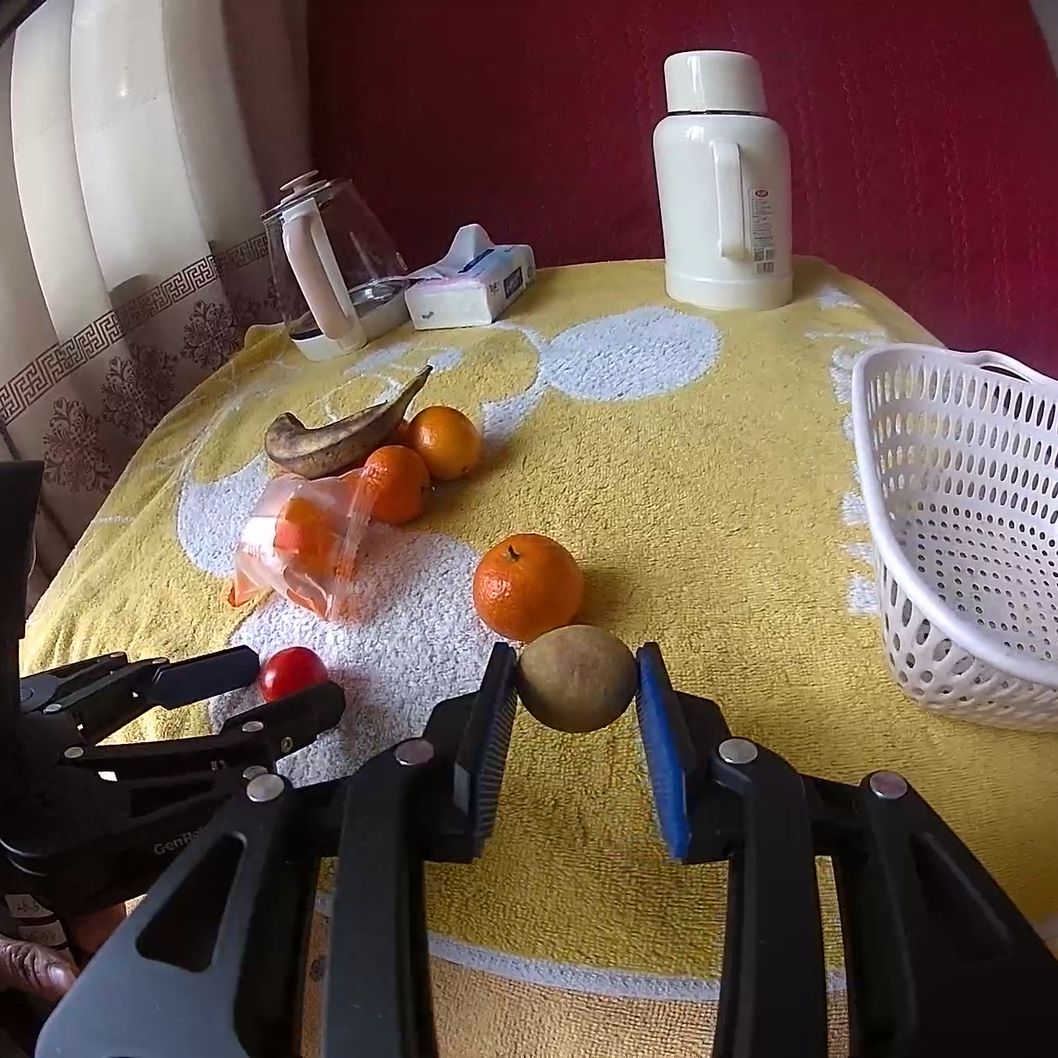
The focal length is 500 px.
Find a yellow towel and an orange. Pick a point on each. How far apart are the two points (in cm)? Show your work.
Yellow towel: at (679, 442), depth ≈ 26.1 cm
Orange: at (529, 582), depth ≈ 16.9 cm
Offset across the image ≈ 9.7 cm
Depth offset = 26.1 − 16.9 = 9.2 cm
Total distance = √(offset across the image² + depth offset²) = √(9.7² + 9.2²) = 13.4 cm
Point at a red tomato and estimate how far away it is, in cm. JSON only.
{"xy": [290, 670], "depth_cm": 16.3}
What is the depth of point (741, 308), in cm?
38.7
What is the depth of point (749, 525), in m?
0.211
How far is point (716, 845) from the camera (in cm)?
6.2
